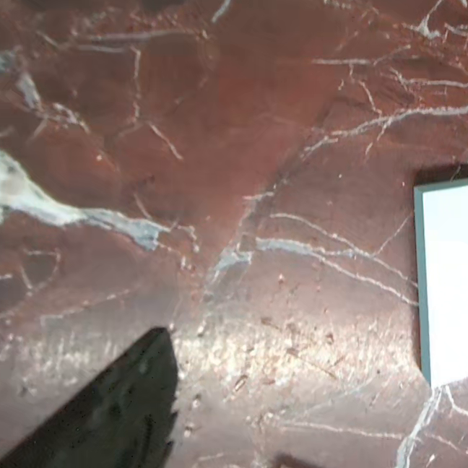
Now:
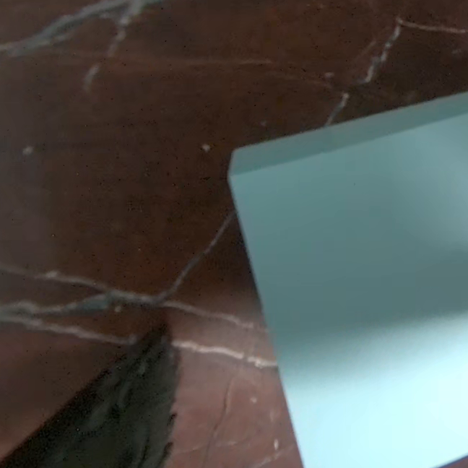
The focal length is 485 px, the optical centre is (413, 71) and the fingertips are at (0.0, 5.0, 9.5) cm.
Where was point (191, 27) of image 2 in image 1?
[406, 131]
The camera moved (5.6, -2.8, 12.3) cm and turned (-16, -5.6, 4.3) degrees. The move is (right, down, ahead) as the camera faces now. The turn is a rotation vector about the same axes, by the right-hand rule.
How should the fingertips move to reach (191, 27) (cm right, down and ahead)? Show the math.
Same point in image 1: (406, 131)
Lens distortion: small
Corrected for the turn = (406, 131) rotated by (16, 5.6, -4.3) degrees = (453, -7)
Shift in x = 453 − 191 = 262 px
Pixels from centre = 453 − 413 = 40 px
Depth = (focal length × move right − pixels from centre × move ahead) ÷ shift = (485 × 5.6 − 40 × 12.3) ÷ 262 = (2716 − 492) ÷ 262 = 2224 ÷ 262 = 8.5 cm
Right of the camera = (x − centre x) × depth ÷ focal length = (191 − 413) × 8.5 ÷ 485 = -3.9 cm
Down from the camera = (y − centre y) × depth ÷ focal length = (27 − 71) × 8.5 ÷ 485 = -0.8 cm
Offset = (right, down, depth) − fingertips = (-3.9, -0.8, 8.5) − (0.0, 5.0, 9.5) = (-3.9, -5.8, -1.0) cm
If I closed now, would that point be between the fingertips? no
